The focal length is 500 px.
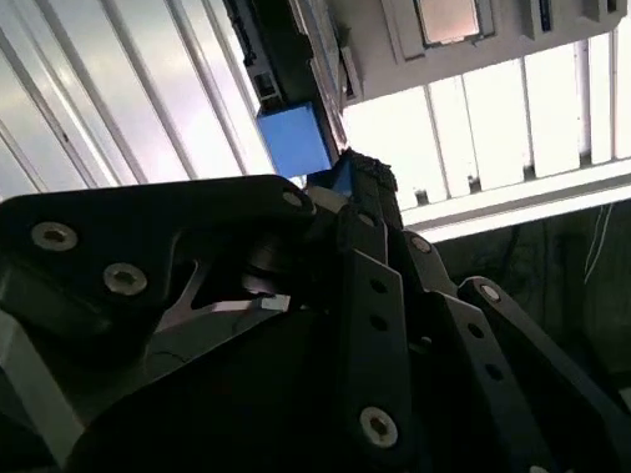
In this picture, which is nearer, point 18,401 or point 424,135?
point 18,401

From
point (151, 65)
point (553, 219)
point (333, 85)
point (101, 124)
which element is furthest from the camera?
point (553, 219)

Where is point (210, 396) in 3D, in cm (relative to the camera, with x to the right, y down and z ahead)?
(-1.4, 2.1, 6.8)

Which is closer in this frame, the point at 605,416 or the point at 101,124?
the point at 605,416

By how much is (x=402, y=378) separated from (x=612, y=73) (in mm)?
327

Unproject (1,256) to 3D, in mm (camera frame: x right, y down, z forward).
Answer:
(-43, 3, 69)

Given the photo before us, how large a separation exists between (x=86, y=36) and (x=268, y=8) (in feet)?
0.712

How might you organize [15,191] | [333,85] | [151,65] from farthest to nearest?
[15,191]
[151,65]
[333,85]

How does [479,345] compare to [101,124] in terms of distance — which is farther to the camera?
[101,124]

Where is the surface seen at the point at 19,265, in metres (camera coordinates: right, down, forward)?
(-0.040, 0.004, 0.068)

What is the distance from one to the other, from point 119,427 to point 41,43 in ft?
1.117

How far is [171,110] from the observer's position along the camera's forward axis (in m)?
0.345

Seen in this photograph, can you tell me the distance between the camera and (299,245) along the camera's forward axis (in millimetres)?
111

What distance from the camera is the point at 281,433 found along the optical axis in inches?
2.64

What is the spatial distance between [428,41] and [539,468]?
275 millimetres

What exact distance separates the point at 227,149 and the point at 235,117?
0.085ft

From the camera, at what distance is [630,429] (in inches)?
3.51

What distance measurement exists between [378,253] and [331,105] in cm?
9.3

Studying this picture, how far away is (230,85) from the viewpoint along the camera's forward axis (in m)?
0.332

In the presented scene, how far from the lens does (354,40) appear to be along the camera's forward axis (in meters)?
0.300

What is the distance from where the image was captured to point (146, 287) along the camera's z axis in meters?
0.074

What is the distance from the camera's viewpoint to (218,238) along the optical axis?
98 millimetres

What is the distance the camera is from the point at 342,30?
0.297 m
